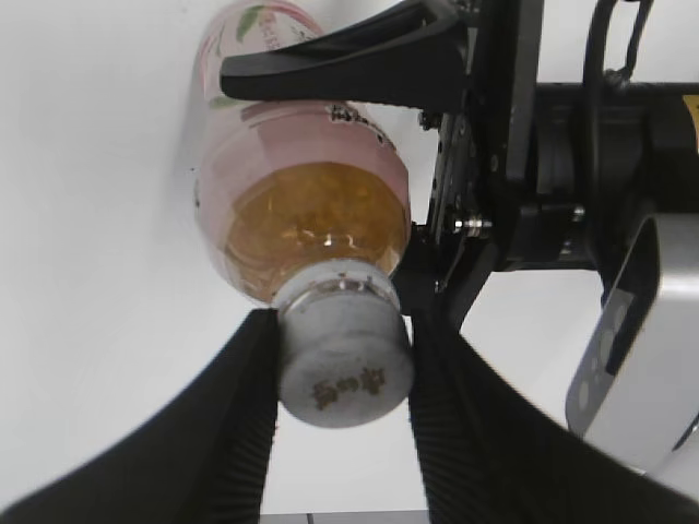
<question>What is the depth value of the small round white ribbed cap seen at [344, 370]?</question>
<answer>The small round white ribbed cap seen at [344, 370] sits about 10.5 cm away.</answer>
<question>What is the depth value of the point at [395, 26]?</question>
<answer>The point at [395, 26] sits about 16.4 cm away.</answer>
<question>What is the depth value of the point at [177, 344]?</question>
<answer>The point at [177, 344] sits about 37.4 cm away.</answer>
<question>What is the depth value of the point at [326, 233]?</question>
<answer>The point at [326, 233] sits about 13.0 cm away.</answer>
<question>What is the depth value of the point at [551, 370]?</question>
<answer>The point at [551, 370] sits about 50.3 cm away.</answer>
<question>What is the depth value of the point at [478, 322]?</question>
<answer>The point at [478, 322] sits about 43.6 cm away.</answer>
